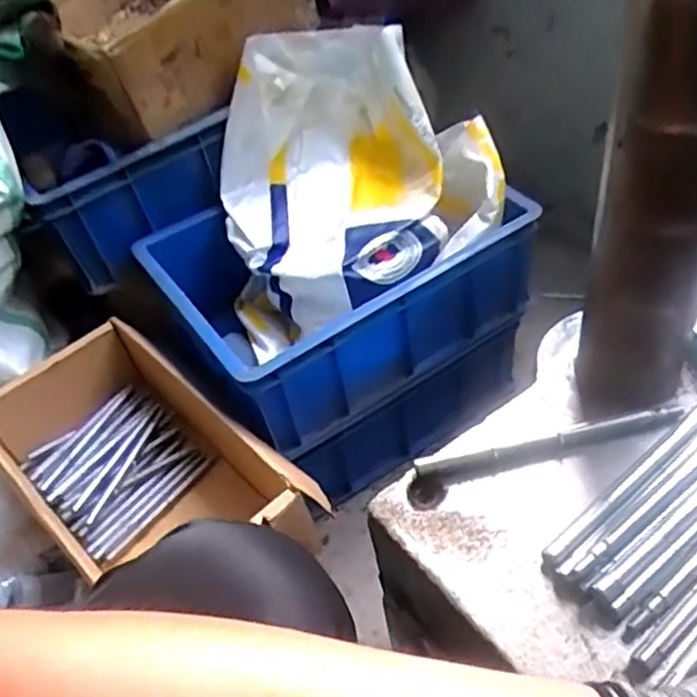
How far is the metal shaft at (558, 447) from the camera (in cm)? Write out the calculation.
Endpoints: (410, 504), (679, 411)
Physical size ≈ 17.0 cm
Apparent size = √((679 − 410)² + (504 − 411)²) = 285 px
Focal length ≈ 750 px
Distance = focal length × physical size / apparent size = 750 × 17.0 / 285 = 44.7 cm
